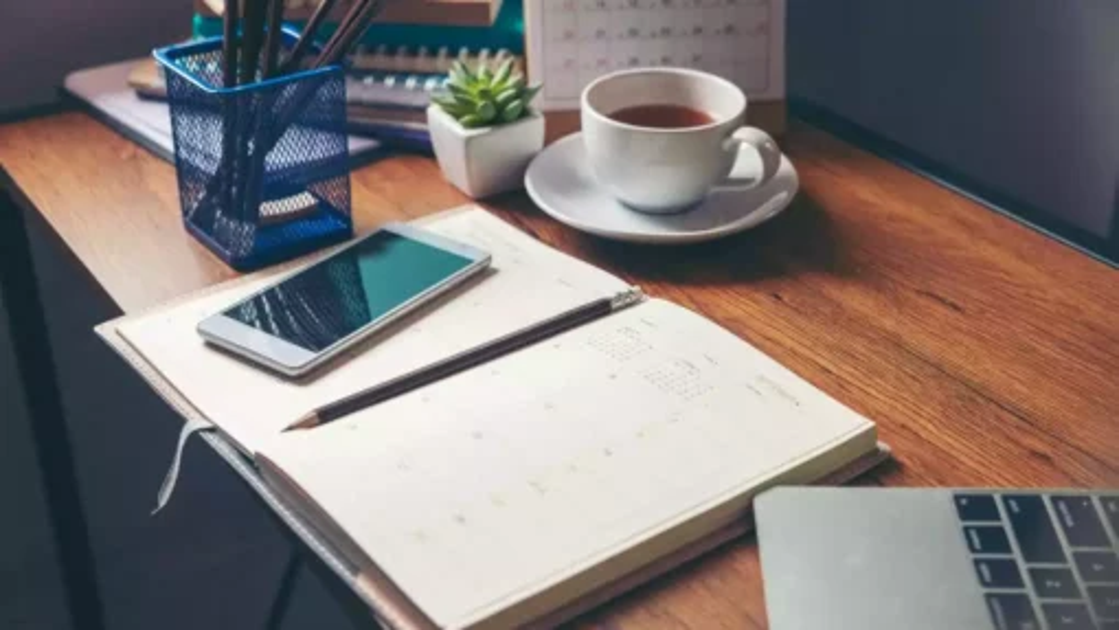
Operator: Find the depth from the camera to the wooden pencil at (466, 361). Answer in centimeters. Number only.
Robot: 94.4
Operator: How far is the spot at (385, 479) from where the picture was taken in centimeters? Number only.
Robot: 85.8
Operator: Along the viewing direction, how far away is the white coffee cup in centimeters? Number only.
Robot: 103.2
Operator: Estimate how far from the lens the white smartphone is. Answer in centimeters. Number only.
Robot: 98.4
